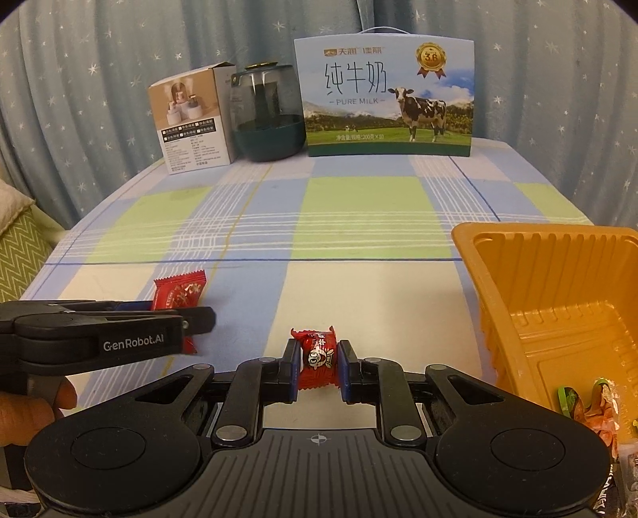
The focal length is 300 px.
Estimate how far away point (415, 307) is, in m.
0.21
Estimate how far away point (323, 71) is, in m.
0.37
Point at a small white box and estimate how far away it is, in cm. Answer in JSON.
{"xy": [189, 103], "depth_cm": 41.1}
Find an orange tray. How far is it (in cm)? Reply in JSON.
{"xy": [557, 290], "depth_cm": 17.8}
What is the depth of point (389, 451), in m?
0.05
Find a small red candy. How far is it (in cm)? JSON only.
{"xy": [318, 344], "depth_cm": 14.0}
